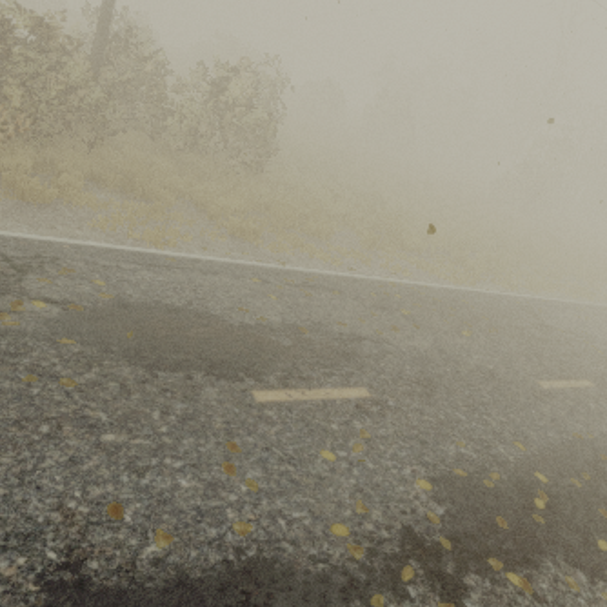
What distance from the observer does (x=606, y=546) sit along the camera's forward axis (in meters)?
5.95

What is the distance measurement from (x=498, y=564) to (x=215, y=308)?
4.31 metres

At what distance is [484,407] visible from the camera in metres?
7.62

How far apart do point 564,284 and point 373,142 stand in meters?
18.2

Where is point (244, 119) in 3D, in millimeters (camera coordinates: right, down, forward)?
(-1477, -4759, 14538)

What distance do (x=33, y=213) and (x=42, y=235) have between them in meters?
0.88

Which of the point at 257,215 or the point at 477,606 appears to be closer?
the point at 477,606

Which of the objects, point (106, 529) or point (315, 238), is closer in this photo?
point (106, 529)

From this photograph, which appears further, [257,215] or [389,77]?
[389,77]

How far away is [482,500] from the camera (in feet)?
19.4

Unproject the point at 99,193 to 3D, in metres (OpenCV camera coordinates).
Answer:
(-3.64, -2.05, 10.73)

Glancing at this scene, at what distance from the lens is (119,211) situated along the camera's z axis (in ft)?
32.6

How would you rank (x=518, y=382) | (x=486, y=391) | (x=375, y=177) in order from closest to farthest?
(x=486, y=391) < (x=518, y=382) < (x=375, y=177)

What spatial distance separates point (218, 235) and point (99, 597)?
7.63 m

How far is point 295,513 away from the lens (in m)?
4.96

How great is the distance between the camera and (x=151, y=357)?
20.3 ft

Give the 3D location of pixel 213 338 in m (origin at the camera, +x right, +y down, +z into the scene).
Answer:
(-0.99, 0.35, 6.93)

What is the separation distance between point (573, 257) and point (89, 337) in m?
18.1

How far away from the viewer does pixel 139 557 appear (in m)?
4.19

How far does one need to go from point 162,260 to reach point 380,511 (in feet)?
16.0

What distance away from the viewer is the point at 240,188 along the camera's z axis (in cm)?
1354

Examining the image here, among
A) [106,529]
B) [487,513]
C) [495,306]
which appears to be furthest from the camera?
[495,306]

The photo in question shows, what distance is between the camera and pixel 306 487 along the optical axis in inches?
207
